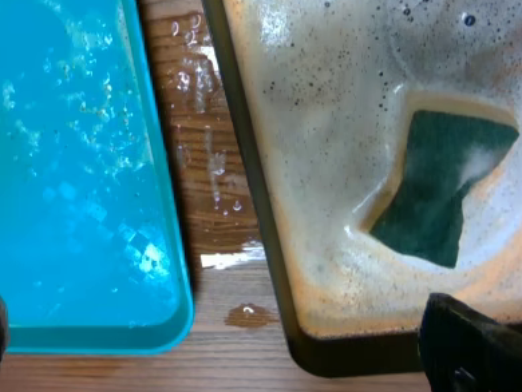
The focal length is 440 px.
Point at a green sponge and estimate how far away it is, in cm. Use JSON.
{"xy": [442, 187], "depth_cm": 23.6}
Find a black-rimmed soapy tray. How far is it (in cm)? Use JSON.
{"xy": [246, 146], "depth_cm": 26.5}
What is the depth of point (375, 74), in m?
0.24
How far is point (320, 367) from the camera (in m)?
0.29
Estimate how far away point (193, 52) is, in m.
0.27
